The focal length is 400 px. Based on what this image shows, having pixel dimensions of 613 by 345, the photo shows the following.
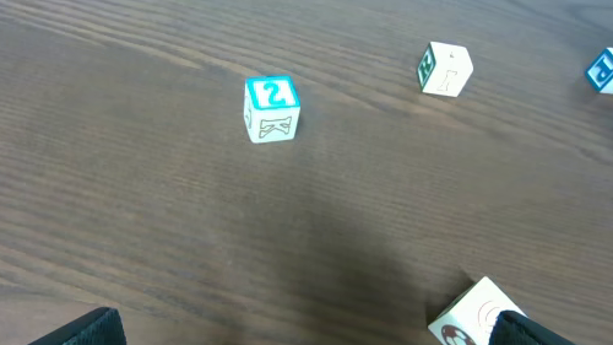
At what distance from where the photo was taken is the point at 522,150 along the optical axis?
304mm

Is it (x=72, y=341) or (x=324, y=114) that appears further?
(x=324, y=114)

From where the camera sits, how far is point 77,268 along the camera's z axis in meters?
0.195

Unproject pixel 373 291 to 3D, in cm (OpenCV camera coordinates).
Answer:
(3.6, 6.5, 21.4)

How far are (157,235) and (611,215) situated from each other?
0.993 feet

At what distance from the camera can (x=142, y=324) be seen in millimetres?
185

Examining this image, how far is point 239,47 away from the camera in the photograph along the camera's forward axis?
322 millimetres

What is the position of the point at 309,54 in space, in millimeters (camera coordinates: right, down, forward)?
(2, -96, 332)

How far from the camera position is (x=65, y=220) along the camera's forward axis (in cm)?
20.9

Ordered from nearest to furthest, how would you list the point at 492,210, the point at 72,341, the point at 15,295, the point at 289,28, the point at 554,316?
the point at 72,341 → the point at 15,295 → the point at 554,316 → the point at 492,210 → the point at 289,28

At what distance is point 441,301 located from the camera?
21.8 cm

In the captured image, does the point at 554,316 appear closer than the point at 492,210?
Yes

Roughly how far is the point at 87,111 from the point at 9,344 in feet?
0.475

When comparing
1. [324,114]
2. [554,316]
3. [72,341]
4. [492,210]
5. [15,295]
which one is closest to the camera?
[72,341]

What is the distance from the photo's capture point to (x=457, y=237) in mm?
246

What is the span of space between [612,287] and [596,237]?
1.42 inches

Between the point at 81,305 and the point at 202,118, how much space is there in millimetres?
136

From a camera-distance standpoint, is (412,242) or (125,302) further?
(412,242)

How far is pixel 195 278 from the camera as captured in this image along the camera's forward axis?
20.2cm

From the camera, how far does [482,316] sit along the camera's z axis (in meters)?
0.183

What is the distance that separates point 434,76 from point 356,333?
0.675 feet

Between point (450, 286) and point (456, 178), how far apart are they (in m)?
0.082

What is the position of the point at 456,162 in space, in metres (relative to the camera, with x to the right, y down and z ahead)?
(0.107, -0.007, 0.285)
